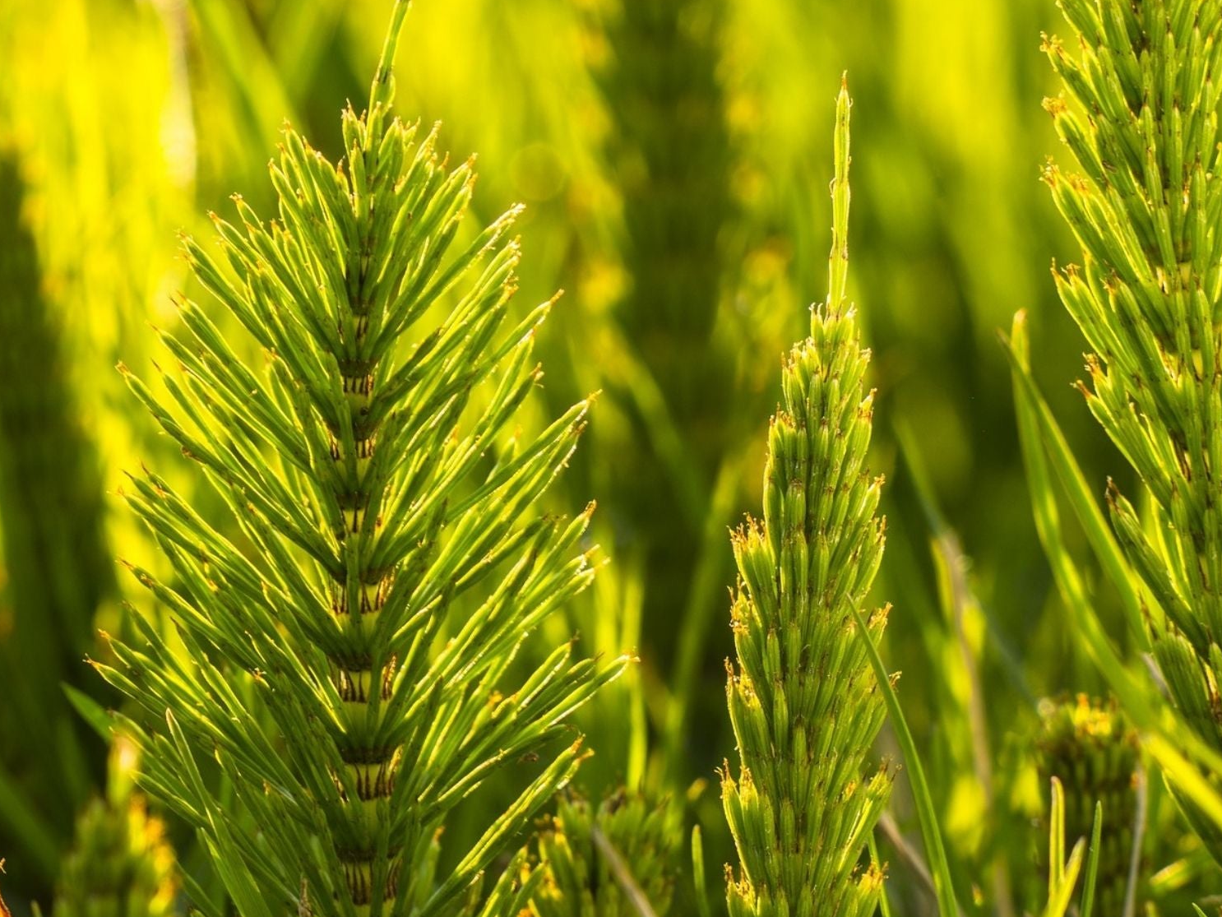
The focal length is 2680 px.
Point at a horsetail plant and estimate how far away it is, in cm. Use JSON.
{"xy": [34, 473], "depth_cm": 39.7}
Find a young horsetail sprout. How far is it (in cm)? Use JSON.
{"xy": [1093, 784], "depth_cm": 30.2}
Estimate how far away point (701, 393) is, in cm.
42.9
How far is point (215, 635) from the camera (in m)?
0.253
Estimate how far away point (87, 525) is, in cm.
40.1
